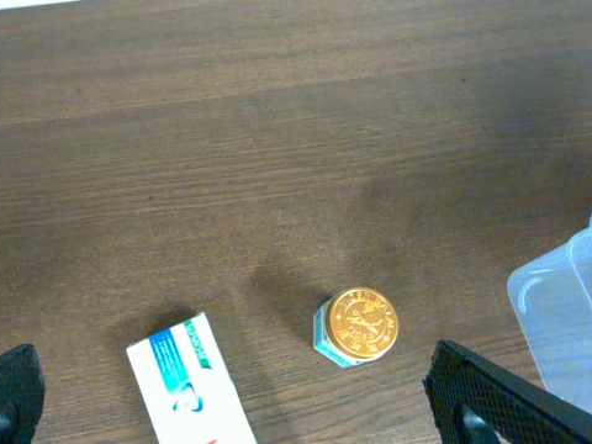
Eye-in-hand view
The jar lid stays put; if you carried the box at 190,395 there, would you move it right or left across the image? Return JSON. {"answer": "right"}
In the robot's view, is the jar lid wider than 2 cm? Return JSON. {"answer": true}
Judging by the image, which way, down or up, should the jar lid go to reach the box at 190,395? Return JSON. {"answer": "down"}
